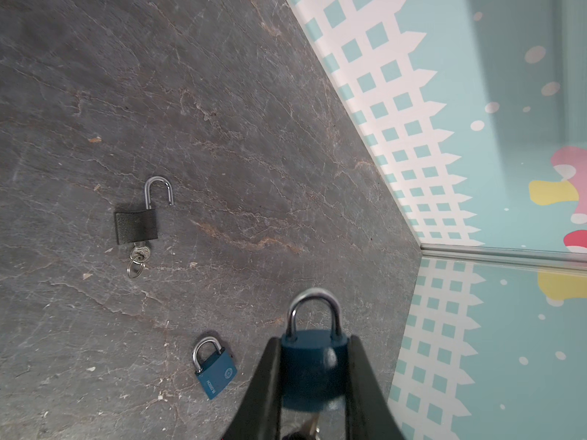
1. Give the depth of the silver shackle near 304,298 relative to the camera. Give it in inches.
Approximately 3.5 inches.
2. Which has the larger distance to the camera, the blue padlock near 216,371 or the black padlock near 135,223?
I'd go with the blue padlock.
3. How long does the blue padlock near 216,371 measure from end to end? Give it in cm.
5.8 centimetres end to end.
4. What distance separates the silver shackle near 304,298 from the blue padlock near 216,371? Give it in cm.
roughly 25.7 centimetres
